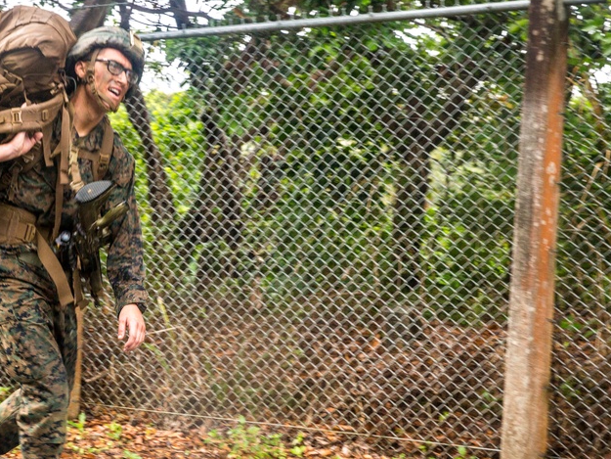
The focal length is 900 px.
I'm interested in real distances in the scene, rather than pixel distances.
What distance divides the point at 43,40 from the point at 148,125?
2.80 meters

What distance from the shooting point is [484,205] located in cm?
522

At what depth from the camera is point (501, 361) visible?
5.24 meters

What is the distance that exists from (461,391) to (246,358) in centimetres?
145

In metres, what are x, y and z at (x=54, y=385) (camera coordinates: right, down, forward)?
(-1.01, 0.62, 3.57)

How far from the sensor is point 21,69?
3.48 m

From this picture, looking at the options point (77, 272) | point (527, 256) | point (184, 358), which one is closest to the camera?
point (77, 272)

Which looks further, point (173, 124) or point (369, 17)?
point (173, 124)

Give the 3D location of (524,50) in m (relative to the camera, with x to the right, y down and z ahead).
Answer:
(1.20, -0.98, 5.05)

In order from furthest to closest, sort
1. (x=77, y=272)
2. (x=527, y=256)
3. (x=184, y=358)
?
1. (x=184, y=358)
2. (x=527, y=256)
3. (x=77, y=272)

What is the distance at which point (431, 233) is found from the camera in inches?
212

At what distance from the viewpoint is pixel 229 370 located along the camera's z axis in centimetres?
601

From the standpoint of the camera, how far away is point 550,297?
4.82 meters

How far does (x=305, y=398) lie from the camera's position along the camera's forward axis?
18.9ft

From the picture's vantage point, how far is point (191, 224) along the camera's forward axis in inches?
245

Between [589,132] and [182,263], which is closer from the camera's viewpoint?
[589,132]

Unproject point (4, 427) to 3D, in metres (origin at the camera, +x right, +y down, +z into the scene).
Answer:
(-1.29, 0.84, 3.78)

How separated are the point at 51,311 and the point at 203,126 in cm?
264

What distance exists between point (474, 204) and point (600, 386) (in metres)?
1.21

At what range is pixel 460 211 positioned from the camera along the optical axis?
5.28 metres

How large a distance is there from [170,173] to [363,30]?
1703 mm

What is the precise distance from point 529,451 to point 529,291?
33.5 inches
